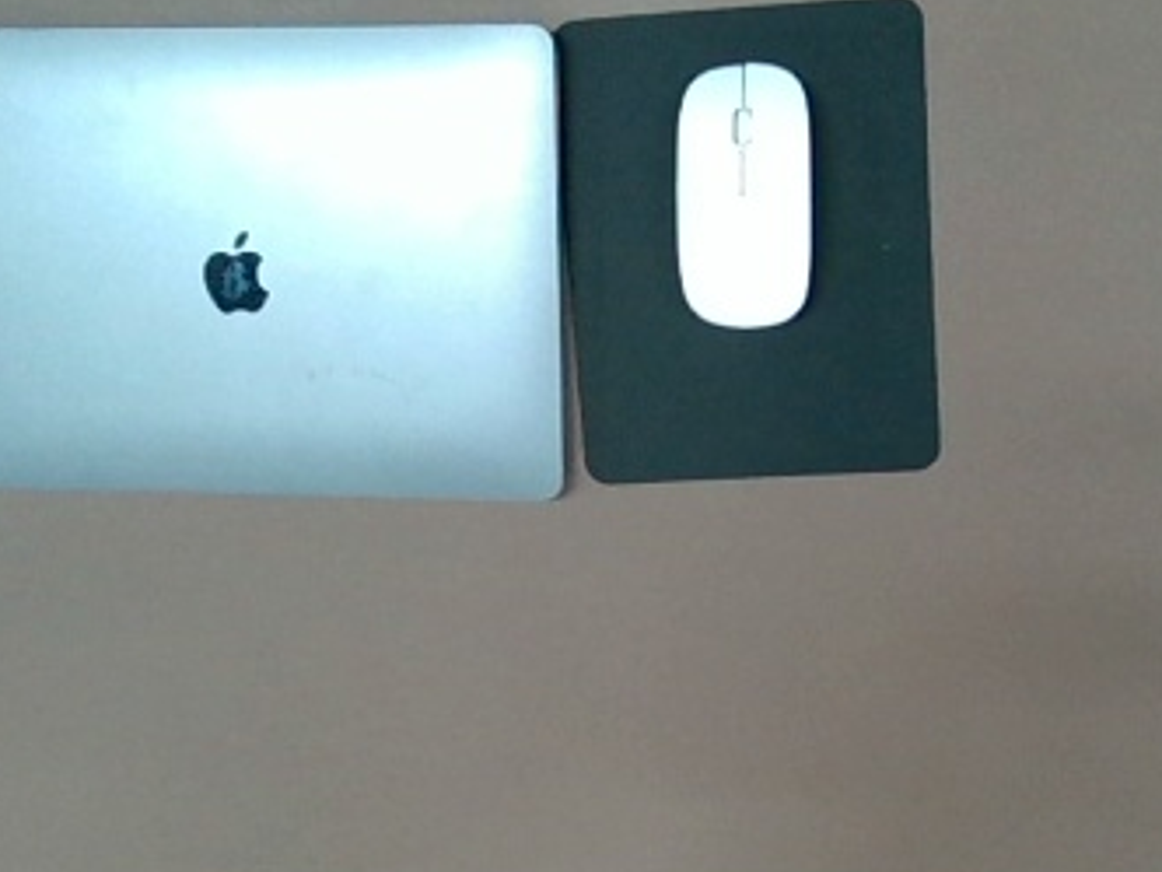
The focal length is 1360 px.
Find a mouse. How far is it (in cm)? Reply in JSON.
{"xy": [747, 127], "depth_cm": 58.3}
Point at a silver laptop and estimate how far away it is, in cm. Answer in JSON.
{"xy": [236, 260], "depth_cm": 61.6}
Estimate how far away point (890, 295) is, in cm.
60.9
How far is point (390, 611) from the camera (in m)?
0.65
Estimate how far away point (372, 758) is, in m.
0.67
